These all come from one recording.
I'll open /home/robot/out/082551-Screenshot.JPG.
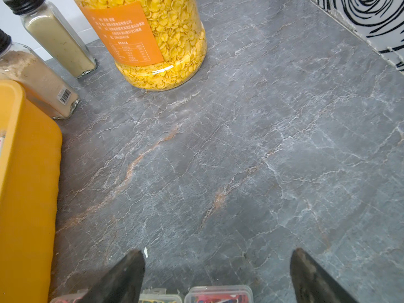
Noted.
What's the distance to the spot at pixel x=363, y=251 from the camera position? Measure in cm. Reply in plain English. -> I'd say 14 cm.
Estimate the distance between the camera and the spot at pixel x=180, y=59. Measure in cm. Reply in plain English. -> Approximately 24 cm.
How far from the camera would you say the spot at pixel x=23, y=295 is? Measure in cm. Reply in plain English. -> Around 15 cm.
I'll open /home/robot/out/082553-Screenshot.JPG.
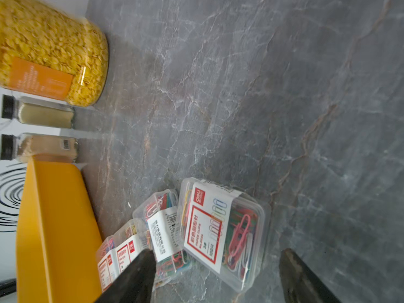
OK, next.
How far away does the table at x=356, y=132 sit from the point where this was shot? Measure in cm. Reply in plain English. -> Maybe 9 cm.
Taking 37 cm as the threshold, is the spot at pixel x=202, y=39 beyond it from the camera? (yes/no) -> No
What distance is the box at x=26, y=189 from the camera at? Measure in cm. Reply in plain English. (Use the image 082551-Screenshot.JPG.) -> Looks like 18 cm.
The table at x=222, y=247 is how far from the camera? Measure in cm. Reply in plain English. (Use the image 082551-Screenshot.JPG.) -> Estimated at 17 cm.
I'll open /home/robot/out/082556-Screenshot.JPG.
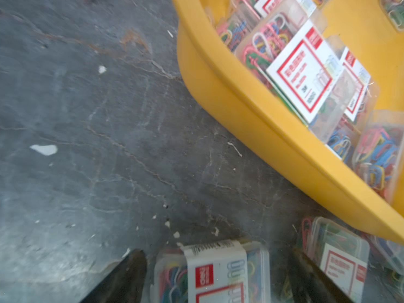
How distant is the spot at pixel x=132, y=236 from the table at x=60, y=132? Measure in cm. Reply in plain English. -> The distance is about 7 cm.
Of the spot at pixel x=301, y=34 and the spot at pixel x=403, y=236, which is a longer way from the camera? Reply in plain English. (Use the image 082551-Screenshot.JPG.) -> Farther: the spot at pixel x=301, y=34
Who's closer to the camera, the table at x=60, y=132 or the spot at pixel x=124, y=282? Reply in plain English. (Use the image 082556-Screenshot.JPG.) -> The spot at pixel x=124, y=282 is closer to the camera.
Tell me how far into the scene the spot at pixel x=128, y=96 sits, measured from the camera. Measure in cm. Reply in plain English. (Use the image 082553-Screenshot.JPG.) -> It's 27 cm away.
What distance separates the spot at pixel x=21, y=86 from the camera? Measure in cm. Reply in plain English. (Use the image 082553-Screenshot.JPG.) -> The spot at pixel x=21, y=86 sits about 28 cm away.
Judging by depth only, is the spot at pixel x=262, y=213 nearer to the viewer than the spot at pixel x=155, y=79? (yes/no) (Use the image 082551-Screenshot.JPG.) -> Yes
